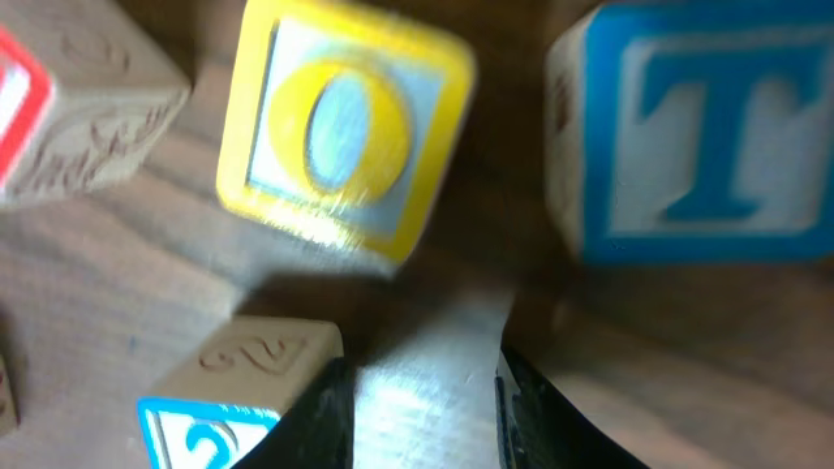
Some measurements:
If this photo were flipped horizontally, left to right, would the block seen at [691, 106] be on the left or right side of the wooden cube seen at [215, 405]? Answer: left
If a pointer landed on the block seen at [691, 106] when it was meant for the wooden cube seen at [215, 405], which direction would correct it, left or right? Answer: left
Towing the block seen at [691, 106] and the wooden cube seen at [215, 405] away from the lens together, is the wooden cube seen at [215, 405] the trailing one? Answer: no
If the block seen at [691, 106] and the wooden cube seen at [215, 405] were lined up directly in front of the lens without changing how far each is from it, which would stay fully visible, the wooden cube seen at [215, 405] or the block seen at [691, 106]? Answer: the block
